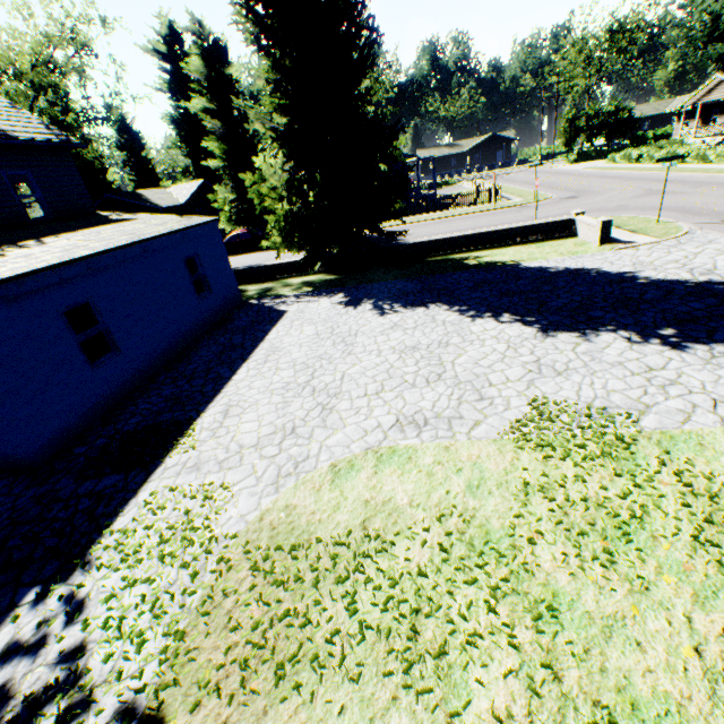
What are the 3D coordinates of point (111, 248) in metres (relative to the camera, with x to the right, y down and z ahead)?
(-6.43, -2.92, 9.29)

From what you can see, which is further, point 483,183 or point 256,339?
point 483,183

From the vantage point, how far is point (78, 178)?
46.9ft

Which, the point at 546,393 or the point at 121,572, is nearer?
the point at 121,572

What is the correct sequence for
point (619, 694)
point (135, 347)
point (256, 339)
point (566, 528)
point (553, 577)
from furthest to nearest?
point (256, 339)
point (135, 347)
point (566, 528)
point (553, 577)
point (619, 694)

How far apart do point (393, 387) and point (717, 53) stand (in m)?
38.1

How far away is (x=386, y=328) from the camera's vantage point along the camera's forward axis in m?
10.5

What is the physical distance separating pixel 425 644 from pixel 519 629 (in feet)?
2.98

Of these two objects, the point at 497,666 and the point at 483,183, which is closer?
the point at 497,666

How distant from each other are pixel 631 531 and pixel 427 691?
9.30ft

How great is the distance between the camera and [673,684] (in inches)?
116

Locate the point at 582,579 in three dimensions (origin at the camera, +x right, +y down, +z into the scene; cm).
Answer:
(228, 226, 375)

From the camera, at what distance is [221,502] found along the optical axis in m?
5.56

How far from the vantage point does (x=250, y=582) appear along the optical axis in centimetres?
434

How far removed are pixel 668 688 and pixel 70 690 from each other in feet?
18.0

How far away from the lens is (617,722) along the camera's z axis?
2.79m

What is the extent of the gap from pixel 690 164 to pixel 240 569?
42.8 m

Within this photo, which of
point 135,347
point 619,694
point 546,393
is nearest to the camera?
point 619,694

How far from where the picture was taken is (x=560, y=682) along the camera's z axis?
3.07 meters

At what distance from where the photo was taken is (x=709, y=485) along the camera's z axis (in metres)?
4.38

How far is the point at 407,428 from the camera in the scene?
638 cm

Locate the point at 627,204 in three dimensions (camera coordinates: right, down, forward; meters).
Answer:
(14.93, -8.88, 20.38)

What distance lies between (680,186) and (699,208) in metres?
8.42
